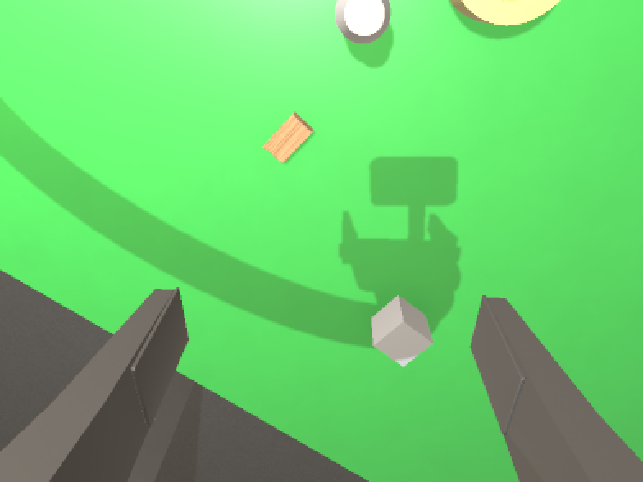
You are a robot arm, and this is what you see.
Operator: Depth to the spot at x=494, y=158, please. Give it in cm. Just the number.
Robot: 47.0
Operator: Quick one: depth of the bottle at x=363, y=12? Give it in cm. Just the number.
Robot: 30.3
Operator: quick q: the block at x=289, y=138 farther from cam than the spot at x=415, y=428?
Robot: no
